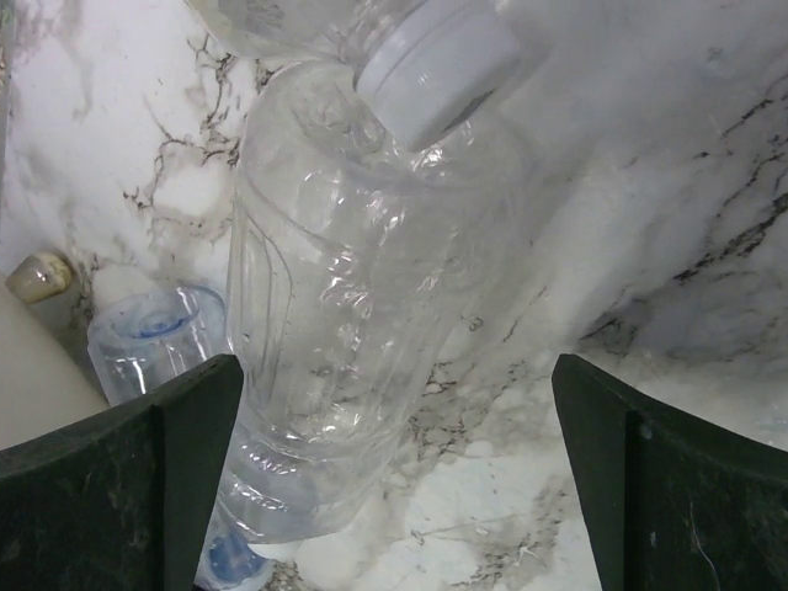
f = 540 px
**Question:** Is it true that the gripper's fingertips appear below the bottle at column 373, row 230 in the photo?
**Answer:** yep

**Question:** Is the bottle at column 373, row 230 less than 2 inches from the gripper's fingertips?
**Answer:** yep

